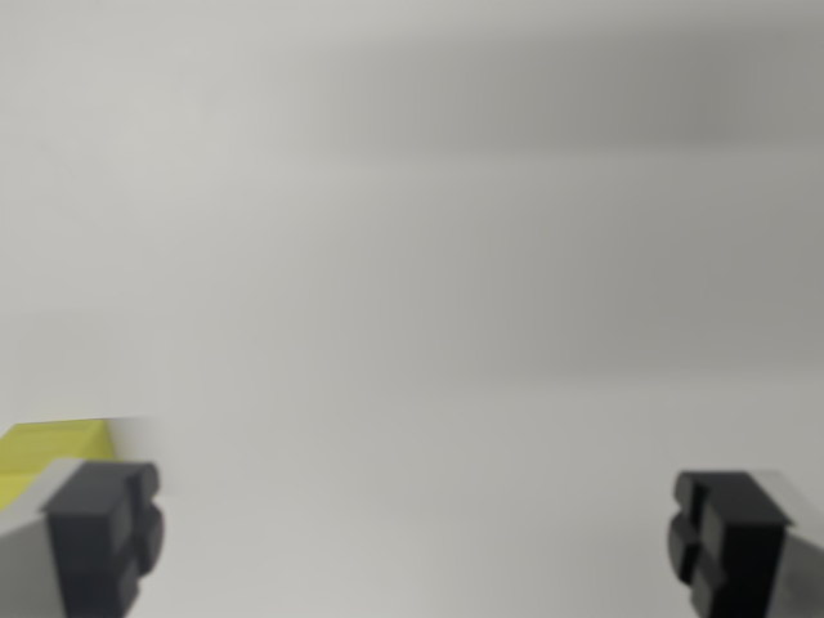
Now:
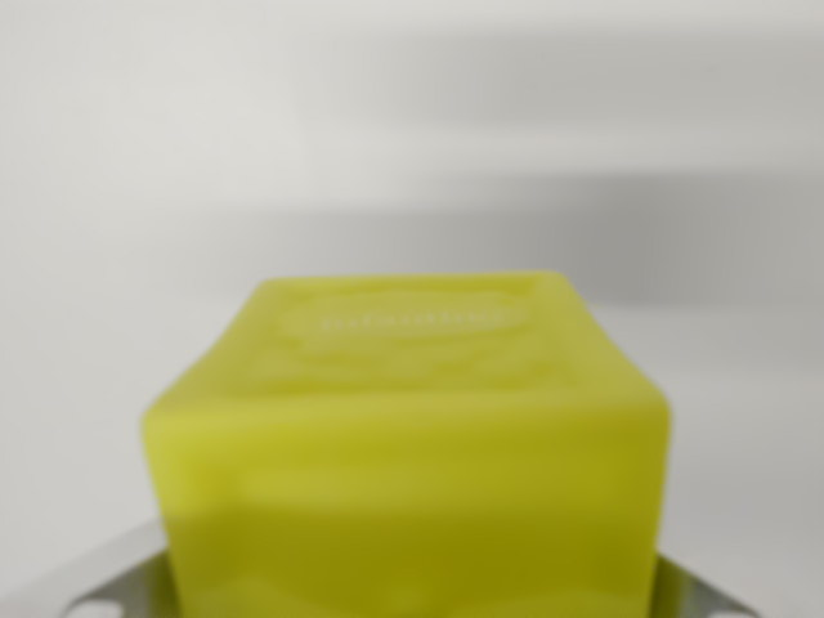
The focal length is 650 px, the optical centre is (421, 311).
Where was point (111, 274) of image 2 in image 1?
out of view
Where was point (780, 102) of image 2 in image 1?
[321, 371]
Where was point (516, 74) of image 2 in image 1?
[118, 363]
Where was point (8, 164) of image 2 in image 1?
out of view
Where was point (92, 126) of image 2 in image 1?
out of view
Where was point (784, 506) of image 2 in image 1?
out of view
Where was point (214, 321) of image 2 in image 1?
out of view
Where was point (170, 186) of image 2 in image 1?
out of view
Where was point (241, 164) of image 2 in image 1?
out of view
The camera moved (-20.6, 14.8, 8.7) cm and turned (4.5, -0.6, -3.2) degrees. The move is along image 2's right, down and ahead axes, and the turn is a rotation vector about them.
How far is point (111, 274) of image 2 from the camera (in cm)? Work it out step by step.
In image 1: out of view, so can't triangulate
Depth ≈ 30.1 cm
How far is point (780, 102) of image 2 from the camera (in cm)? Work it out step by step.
In image 1: (321, 371)
Lens distortion: small
With the camera's turn undone = (321, 371) rotated by (-4.5, 0.6, 3.2) degrees = (322, 417)
Disparity in x = 322 - 780 = -458 px
Pixels from centre = 322 - 421 = -99 px
Depth = (focal length · move right - pixels from centre · move ahead) / disparity = (650 · (-20.6) - (-99) · 8.7) / (-458) = (-13390 - (-861.3)) / (-458) = -12528.7 / (-458) = 27.4 cm
